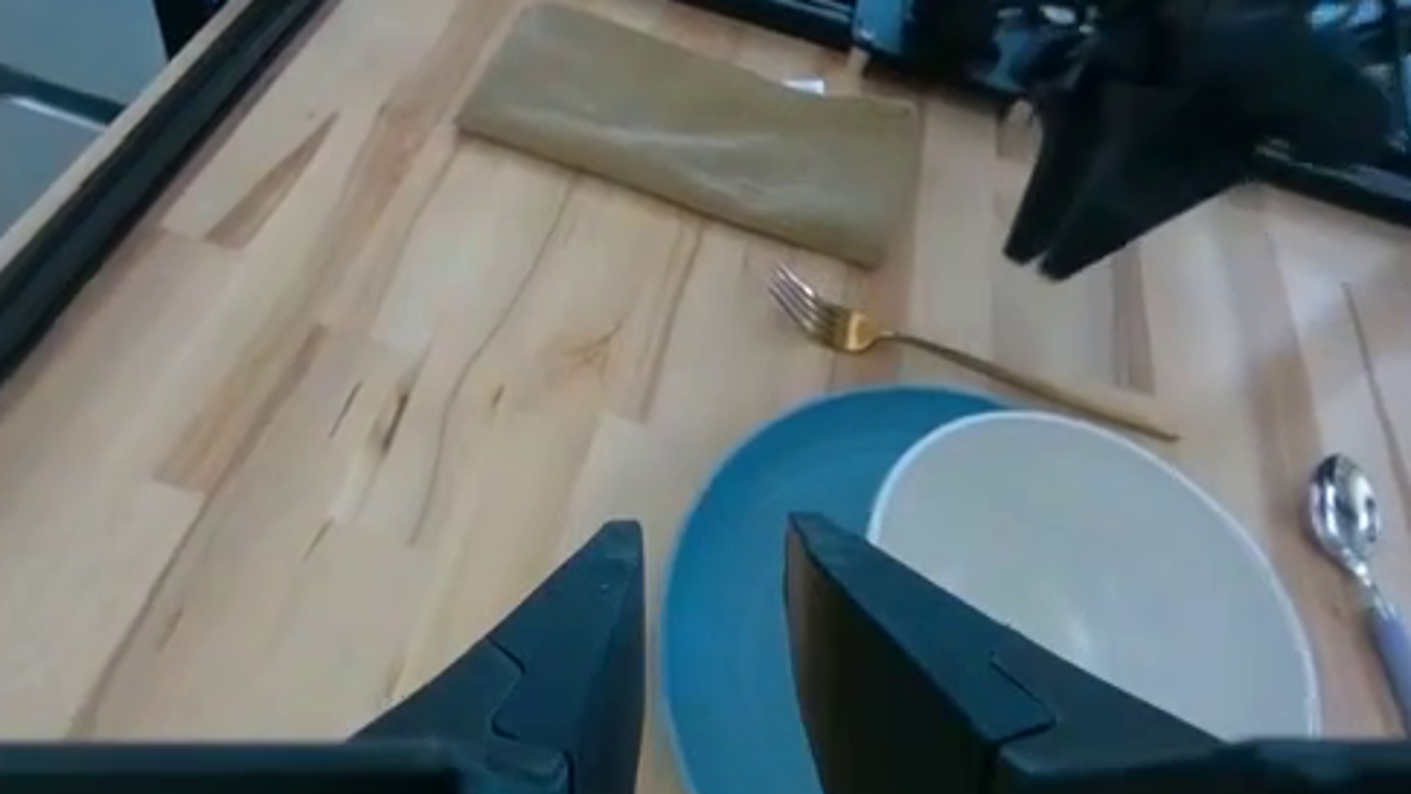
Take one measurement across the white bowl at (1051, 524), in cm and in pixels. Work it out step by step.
Physical size ≈ 14.4 cm
Edges: (914, 448), (1312, 671)
Apparent size = √((1312 − 914)² + (671 − 448)²) = 456 px
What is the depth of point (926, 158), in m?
0.553
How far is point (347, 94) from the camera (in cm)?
49.8
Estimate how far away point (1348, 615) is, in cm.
41.7
